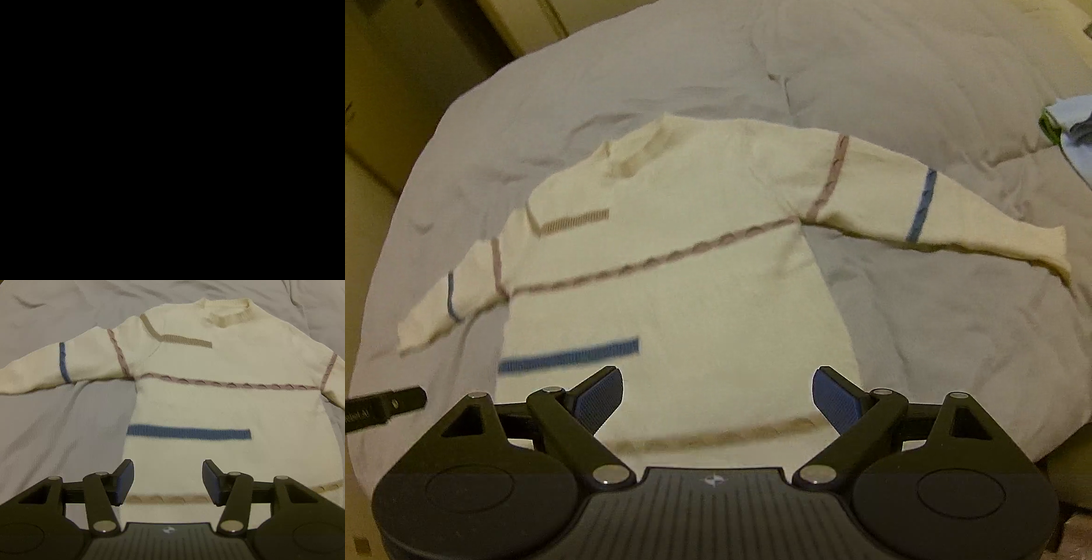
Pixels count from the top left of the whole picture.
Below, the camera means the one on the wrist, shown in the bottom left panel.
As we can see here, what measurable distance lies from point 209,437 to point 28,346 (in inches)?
18.70

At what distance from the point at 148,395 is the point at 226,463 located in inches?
7.28

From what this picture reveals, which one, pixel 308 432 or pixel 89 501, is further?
pixel 308 432

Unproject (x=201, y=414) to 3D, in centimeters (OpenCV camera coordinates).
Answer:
(5.0, -0.9, 38.1)

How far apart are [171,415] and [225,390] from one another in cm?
11.9

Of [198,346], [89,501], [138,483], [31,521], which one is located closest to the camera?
[31,521]

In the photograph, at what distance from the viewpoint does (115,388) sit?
40.5 centimetres

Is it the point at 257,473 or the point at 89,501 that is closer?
the point at 89,501

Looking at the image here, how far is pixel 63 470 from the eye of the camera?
34.1cm

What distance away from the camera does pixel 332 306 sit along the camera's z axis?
1.636 feet

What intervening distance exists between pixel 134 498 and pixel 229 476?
26.4 centimetres

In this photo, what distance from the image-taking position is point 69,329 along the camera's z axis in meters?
0.449

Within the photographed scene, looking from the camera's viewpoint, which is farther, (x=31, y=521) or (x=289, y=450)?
(x=289, y=450)

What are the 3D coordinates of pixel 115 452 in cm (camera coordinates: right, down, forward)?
(-9.8, 5.6, 35.8)

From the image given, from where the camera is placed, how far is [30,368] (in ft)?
1.332

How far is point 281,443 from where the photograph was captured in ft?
1.212

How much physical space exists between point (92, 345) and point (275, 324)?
0.457 m

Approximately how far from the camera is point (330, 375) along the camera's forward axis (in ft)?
1.431

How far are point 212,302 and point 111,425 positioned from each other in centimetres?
39.6

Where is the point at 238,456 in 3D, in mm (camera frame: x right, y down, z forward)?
(112, 64, 353)

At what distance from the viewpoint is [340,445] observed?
0.369 m

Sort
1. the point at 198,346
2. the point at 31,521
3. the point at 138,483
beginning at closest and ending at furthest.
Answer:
the point at 31,521 < the point at 138,483 < the point at 198,346

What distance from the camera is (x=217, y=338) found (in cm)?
45.6
